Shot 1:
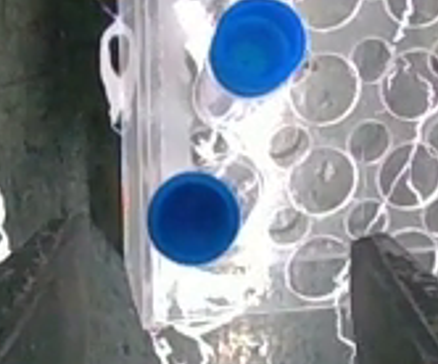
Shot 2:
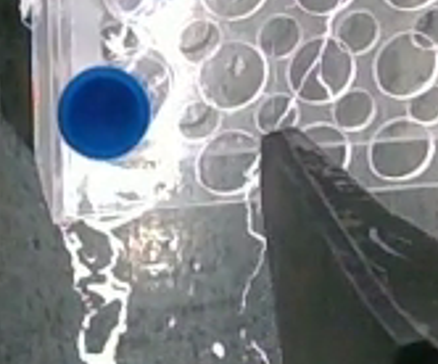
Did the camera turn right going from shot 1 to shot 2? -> yes
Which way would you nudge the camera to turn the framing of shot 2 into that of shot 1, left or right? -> left
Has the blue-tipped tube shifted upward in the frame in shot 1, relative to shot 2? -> no
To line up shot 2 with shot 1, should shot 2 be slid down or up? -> down
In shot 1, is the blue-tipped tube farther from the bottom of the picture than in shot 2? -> no
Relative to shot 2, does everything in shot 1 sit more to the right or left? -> right
